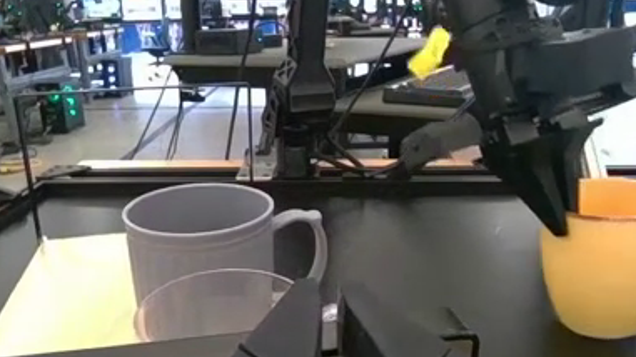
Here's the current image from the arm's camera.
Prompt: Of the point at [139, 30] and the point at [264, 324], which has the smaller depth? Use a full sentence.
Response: For the point at [139, 30] versus the point at [264, 324], closer to the camera is the point at [264, 324].

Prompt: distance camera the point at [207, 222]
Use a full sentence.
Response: The point at [207, 222] is at a depth of 33.5 centimetres.

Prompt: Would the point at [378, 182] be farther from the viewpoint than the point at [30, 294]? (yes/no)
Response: yes

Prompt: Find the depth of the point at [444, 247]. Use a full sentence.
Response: The estimated depth of the point at [444, 247] from the camera is 58.0 centimetres.

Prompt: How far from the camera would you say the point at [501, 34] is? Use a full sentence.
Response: The point at [501, 34] has a depth from the camera of 37.3 centimetres.

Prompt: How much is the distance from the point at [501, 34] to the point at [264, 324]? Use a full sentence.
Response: The Euclidean distance from the point at [501, 34] to the point at [264, 324] measures 33.9 centimetres.

